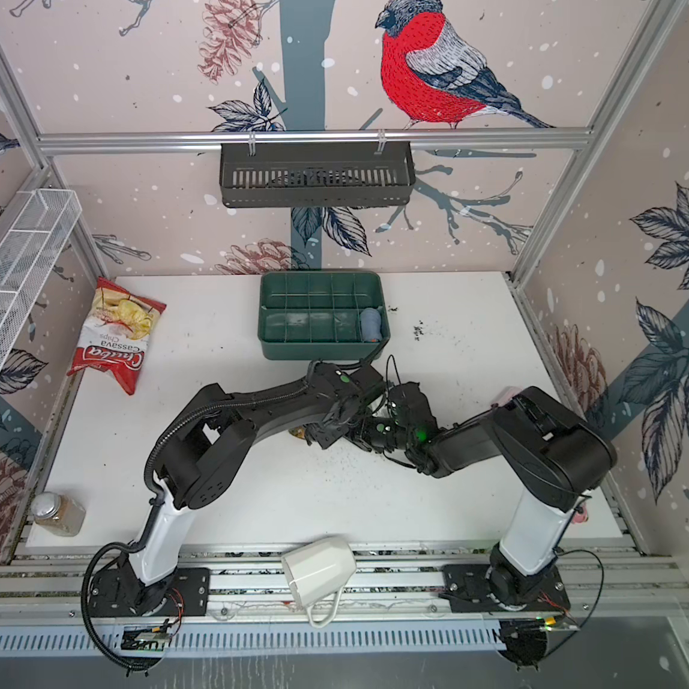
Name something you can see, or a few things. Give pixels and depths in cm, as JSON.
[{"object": "red chips bag", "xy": [120, 321], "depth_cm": 105.2}, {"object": "glass jar with lid", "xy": [63, 516], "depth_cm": 76.2}, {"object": "black hanging basket", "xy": [251, 177], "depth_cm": 94.7}, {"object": "grey rolled item in tray", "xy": [370, 320], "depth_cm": 104.0}]
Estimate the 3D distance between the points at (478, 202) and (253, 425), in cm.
87.4
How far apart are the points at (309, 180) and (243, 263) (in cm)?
30.5
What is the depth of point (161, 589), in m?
0.648
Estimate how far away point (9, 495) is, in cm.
86.8
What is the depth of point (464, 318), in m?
1.134
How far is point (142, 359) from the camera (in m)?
1.021
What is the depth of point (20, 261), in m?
0.836
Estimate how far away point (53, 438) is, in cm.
98.2
